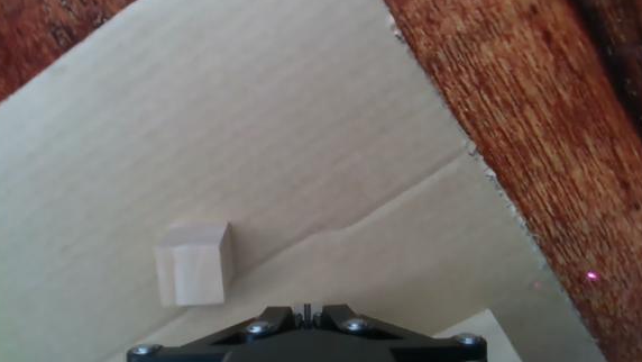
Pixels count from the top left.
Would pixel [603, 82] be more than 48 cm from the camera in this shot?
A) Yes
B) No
B
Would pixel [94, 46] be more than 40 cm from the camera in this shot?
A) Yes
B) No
B
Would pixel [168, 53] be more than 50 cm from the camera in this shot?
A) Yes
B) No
B
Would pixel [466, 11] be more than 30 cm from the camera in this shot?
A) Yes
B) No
B
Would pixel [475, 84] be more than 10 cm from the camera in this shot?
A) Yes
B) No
A
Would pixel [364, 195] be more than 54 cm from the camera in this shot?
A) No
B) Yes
A
